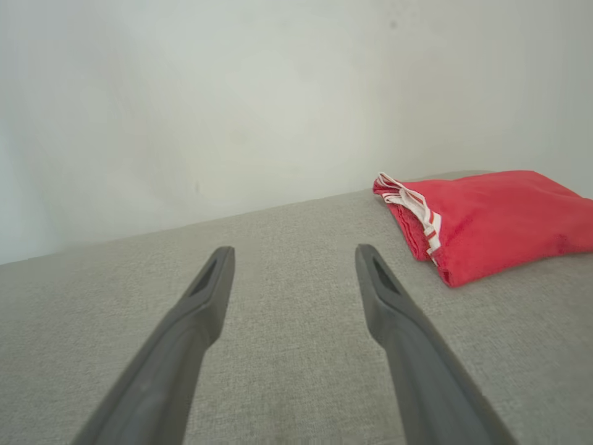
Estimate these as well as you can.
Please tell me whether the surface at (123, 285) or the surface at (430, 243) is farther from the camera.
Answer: The surface at (123, 285)
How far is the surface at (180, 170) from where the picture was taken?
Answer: About 551 millimetres
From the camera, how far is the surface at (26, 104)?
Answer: About 489 millimetres
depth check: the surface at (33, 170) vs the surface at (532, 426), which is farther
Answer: The surface at (33, 170)
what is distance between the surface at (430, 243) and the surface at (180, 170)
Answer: About 458 millimetres
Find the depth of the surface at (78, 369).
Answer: About 219 millimetres
